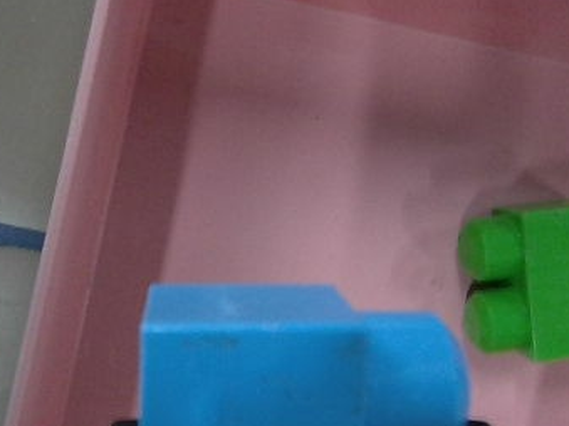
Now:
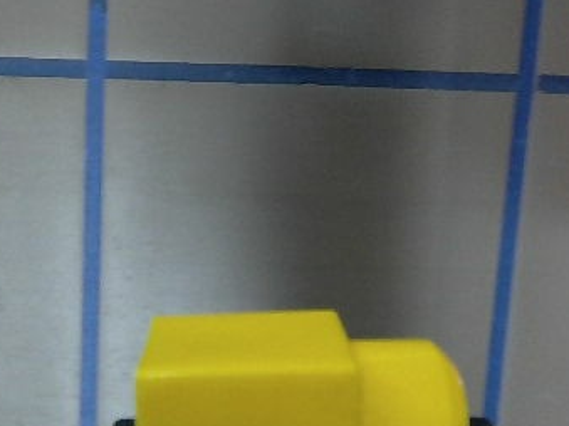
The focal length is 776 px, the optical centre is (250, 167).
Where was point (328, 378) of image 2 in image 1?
moved
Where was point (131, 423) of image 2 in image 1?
on the gripper
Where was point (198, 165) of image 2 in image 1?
out of view
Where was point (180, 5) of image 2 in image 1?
out of view
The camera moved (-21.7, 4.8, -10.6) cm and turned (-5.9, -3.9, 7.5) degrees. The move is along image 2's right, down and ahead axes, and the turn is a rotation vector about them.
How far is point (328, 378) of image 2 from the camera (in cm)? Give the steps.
In image 1: it moved, so can't triangulate
Estimated depth: about 13.2 cm
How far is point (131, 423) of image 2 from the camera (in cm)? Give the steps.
In image 1: it moves with the camera, so can't triangulate
Estimated depth: about 14.8 cm
